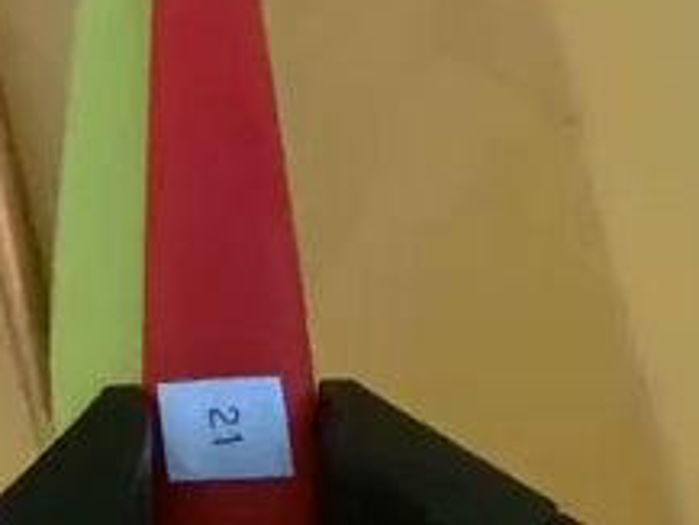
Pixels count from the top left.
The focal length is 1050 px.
Is the separation between the spot at pixel [681, 201] and the camera under 8.4 cm? Reply YES or NO. Answer: NO
The spot at pixel [291, 107] or the spot at pixel [268, 82]: which one is nearer the camera? Answer in a sentence. Answer: Comparing how far the spot at pixel [291, 107] and the spot at pixel [268, 82] are from the camera, the nearer is the spot at pixel [268, 82].
the depth at the spot at pixel [549, 101]? Use cm. A rough figure will do. Answer in a sentence. Answer: In this image, the depth of the spot at pixel [549, 101] is roughly 17 cm.
Camera distance of the spot at pixel [217, 223]? Use cm. A rough figure will do. Answer in a sentence. Answer: The spot at pixel [217, 223] is at a depth of 11 cm.
What's the camera's distance to the spot at pixel [407, 307]? Use cm. A rough figure will do. Answer in a sentence. Answer: From the viewpoint of this photo, the spot at pixel [407, 307] is 17 cm away.
